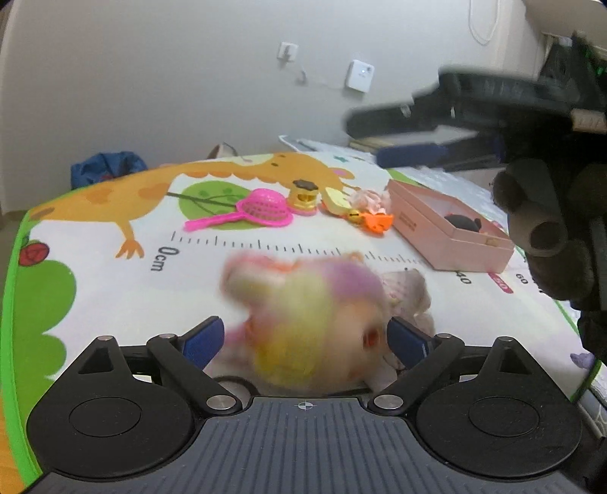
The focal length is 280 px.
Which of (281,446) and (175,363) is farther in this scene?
(175,363)

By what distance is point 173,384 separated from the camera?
2.74 inches

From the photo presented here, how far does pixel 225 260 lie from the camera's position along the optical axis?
11.08 inches

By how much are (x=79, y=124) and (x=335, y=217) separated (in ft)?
4.19

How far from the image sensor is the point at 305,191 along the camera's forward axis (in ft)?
1.36

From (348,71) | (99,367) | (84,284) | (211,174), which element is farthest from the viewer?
(348,71)

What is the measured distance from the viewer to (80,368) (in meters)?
0.06

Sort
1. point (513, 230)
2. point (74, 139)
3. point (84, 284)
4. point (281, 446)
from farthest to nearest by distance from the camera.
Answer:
point (74, 139)
point (84, 284)
point (513, 230)
point (281, 446)

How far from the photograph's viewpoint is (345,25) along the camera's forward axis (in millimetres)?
1061

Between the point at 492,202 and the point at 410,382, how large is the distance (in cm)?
147.8

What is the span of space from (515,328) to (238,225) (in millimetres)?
394

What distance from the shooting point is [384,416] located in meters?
0.06

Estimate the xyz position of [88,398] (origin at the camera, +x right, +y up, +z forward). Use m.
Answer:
(-0.055, -0.038, 0.049)

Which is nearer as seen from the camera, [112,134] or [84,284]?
[84,284]

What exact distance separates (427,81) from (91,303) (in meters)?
1.81

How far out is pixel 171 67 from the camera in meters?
0.94

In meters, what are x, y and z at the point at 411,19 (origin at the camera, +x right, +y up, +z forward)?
(0.595, 1.287, 1.103)

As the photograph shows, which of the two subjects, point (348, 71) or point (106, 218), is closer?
point (106, 218)

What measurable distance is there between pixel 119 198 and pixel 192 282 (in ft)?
0.61

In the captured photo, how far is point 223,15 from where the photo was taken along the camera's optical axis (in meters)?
0.88

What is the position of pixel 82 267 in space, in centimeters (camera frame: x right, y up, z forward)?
(-20.9, -1.5, 20.6)

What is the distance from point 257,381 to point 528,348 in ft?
1.08

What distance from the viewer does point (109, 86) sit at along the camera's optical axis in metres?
0.86
